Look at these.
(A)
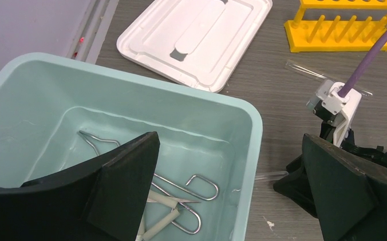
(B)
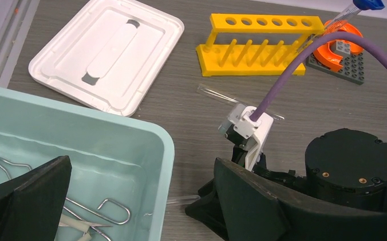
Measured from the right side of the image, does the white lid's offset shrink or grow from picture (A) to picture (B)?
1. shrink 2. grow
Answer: 2.
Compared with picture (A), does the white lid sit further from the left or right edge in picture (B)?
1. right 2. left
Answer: 1.
